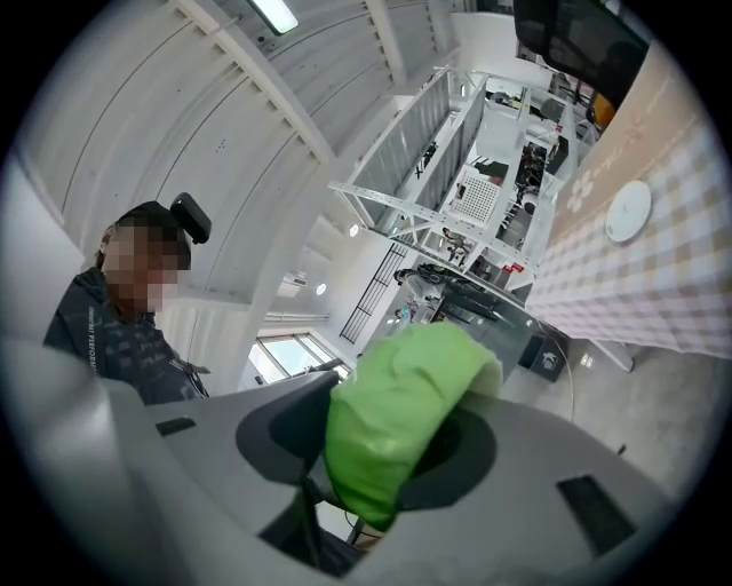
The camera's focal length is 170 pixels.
How far is point x=287, y=333 from where the picture was taken? Round it.

about 5.8 m

How far is point x=297, y=323 from where the picture was taken? Round it.

about 6.1 m

How far is point x=490, y=197 from where the picture was taken? Round it.

about 0.7 m

How far is point x=223, y=238 from where the picture was taken? Round it.

about 1.4 m

How far is point x=514, y=205 from where the picture was taken? Round it.

about 3.1 m

How far is point x=372, y=163 from where the picture was taken? Round it.

about 1.0 m

